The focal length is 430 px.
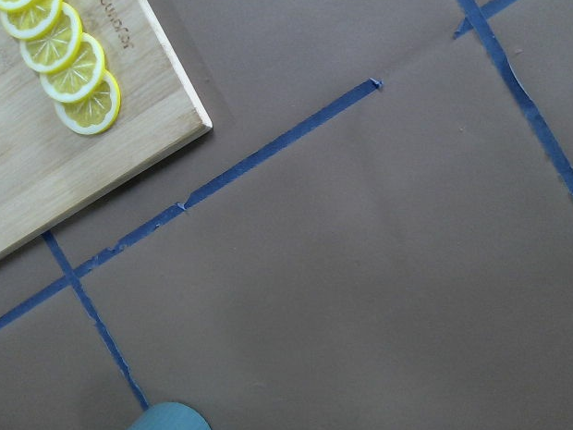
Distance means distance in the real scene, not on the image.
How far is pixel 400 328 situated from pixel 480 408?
0.284 ft

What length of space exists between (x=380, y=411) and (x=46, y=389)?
0.311m

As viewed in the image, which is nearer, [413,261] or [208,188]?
[413,261]

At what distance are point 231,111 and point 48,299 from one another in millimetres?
245

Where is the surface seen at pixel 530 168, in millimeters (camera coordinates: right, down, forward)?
(178, -34, 311)

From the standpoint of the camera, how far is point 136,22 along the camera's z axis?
13.43 inches

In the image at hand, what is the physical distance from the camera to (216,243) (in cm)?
36.2

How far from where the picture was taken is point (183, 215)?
36.5 cm

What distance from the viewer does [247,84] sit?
1.130 feet

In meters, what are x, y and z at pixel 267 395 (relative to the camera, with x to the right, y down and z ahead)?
(-0.016, 0.154, 0.365)

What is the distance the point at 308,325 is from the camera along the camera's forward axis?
35.3 cm

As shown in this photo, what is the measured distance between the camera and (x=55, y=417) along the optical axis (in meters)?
0.408

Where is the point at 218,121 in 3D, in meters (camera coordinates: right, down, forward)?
(-0.056, -0.077, 0.352)

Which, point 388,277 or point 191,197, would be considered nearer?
point 388,277

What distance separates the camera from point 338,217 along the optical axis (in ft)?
1.117

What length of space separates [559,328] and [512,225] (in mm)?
85

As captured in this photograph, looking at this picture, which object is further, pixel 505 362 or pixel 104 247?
pixel 104 247

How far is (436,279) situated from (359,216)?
77mm

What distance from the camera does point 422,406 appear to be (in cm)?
34.1

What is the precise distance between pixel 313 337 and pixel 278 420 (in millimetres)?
81

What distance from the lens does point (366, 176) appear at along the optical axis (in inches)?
13.12
